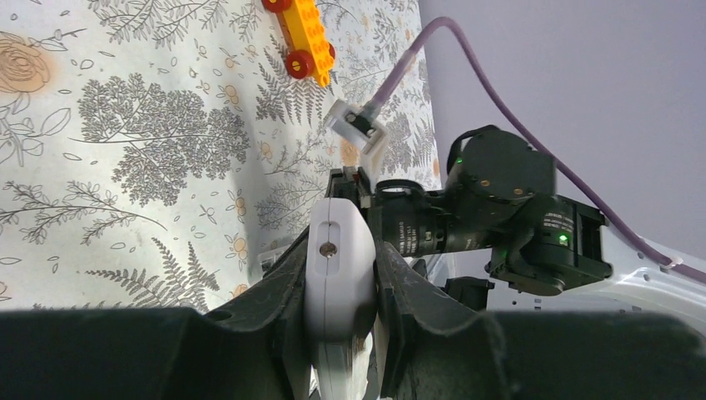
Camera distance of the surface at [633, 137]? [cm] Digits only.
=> 64.3
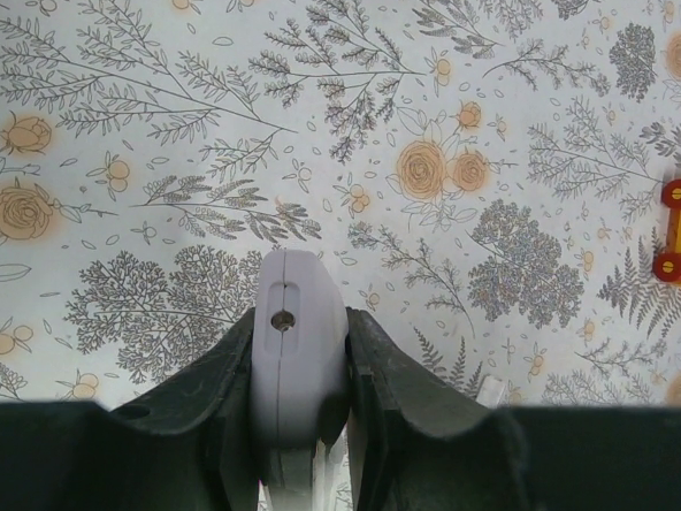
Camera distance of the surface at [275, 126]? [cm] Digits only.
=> 29.2
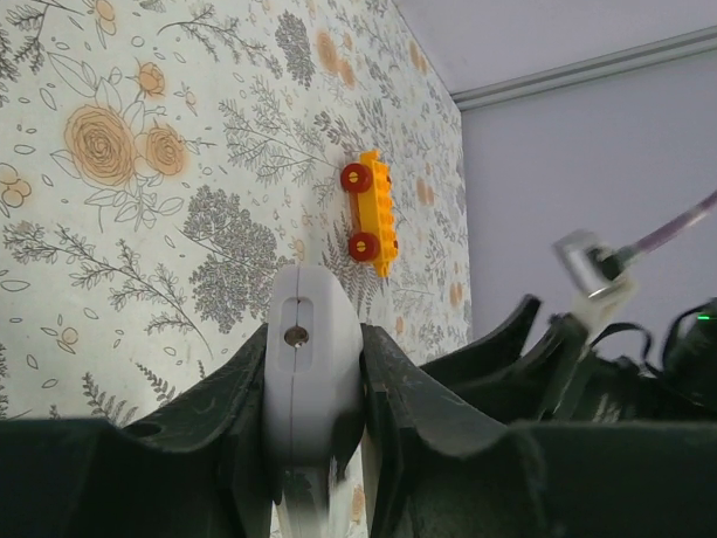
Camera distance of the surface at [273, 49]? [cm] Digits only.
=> 38.6
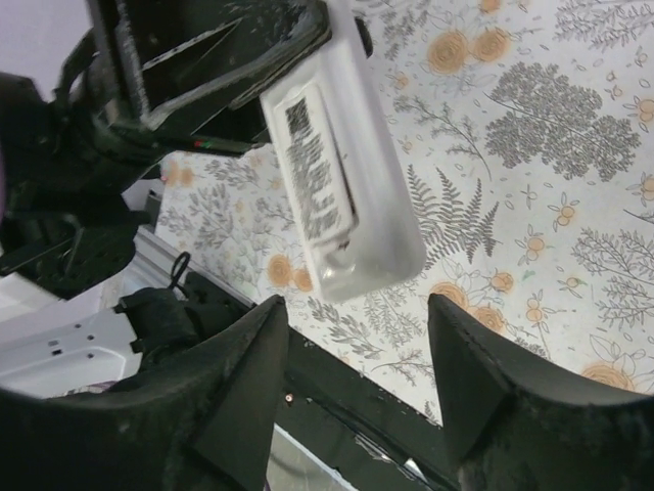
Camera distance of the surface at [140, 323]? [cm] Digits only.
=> 47.0
